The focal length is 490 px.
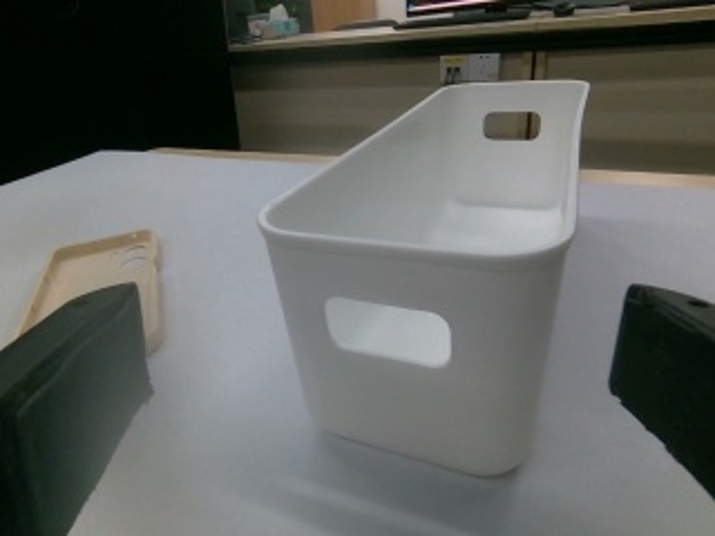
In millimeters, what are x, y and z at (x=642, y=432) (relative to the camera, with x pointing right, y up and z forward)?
(114, -66, 199)

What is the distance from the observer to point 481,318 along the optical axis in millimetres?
138

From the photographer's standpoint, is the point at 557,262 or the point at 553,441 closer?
the point at 557,262

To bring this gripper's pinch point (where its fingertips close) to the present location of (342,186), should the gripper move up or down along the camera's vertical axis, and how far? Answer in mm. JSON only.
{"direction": "up", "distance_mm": 45}

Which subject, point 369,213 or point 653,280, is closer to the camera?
point 369,213

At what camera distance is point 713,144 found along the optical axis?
1311mm

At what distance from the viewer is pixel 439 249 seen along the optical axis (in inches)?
5.15

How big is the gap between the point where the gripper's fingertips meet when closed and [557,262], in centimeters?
5.4

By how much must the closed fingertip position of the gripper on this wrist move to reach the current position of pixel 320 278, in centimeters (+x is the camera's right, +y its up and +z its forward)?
(-1.5, 0.5, 4.0)

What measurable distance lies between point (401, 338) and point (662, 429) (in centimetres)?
17.8

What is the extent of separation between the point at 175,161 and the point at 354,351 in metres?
0.52

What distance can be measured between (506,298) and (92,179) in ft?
1.92

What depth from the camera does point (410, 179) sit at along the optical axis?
306 mm

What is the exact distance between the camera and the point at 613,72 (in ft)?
4.36

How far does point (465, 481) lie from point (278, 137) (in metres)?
1.79

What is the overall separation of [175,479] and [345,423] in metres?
0.07

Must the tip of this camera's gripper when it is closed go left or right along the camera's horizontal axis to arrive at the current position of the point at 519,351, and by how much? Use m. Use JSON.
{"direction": "right", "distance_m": 0.044}

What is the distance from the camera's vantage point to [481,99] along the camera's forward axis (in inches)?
14.25

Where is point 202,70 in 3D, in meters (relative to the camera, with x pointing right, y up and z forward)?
(-0.462, 0.588, 1.413)

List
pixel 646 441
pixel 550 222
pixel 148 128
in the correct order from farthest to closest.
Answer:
pixel 148 128
pixel 550 222
pixel 646 441

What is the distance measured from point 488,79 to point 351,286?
1.45 meters

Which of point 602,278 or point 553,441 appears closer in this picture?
point 553,441

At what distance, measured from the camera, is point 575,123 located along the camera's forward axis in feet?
0.79

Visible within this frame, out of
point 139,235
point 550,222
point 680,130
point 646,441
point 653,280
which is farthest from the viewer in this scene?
point 680,130

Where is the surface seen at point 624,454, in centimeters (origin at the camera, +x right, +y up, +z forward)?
(10.1, -7.1, 18.9)

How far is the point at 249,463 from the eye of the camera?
19.2cm

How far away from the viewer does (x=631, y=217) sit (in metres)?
0.37
